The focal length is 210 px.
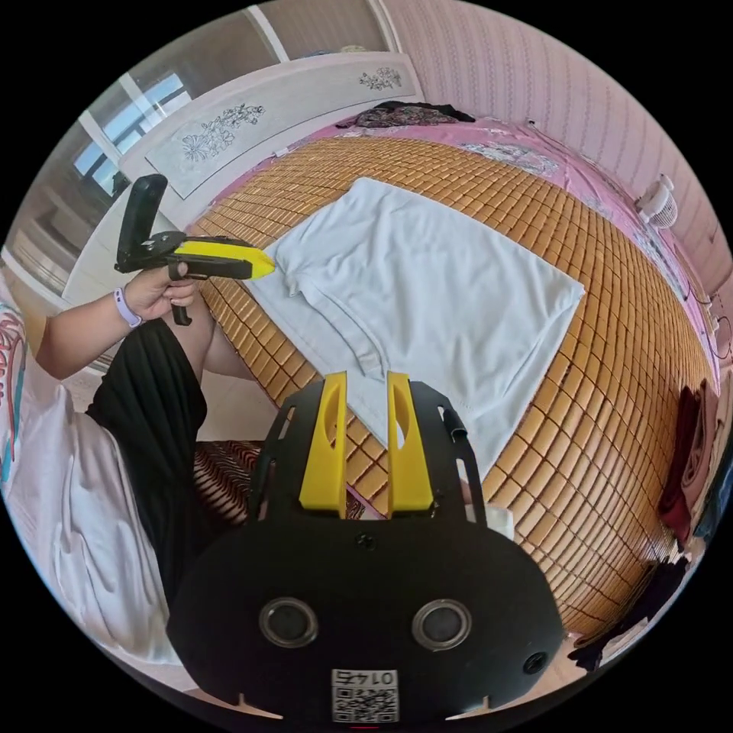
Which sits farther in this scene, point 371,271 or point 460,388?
point 371,271

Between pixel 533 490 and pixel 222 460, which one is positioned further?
pixel 222 460

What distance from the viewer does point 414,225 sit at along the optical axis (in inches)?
12.18

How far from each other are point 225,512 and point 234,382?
0.849 metres

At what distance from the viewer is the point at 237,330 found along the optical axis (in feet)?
1.061

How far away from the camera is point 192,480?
26.9 cm

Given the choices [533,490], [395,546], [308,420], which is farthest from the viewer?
[533,490]

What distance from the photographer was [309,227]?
35.6 cm

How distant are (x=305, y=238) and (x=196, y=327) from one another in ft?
0.948

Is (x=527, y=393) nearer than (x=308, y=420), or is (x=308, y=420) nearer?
(x=308, y=420)

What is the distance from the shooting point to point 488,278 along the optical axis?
25.4 cm

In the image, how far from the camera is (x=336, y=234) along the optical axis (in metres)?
0.334

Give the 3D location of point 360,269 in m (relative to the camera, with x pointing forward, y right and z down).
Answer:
(0.297, -0.007, -0.151)

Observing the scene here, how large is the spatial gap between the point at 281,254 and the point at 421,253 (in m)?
0.250

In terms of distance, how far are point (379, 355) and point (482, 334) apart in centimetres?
12.8

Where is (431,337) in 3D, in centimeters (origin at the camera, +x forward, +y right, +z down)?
(24.6, 8.0, -4.1)

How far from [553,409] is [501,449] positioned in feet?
0.272

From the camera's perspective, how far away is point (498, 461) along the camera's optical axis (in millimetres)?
189

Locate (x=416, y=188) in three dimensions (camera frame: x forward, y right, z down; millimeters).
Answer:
(350, 111, -391)

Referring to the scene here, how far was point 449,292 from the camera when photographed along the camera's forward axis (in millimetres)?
259

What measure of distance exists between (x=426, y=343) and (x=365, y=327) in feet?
0.257

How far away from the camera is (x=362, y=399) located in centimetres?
24.1

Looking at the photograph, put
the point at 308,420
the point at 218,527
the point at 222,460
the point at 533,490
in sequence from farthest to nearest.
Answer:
the point at 222,460, the point at 218,527, the point at 533,490, the point at 308,420
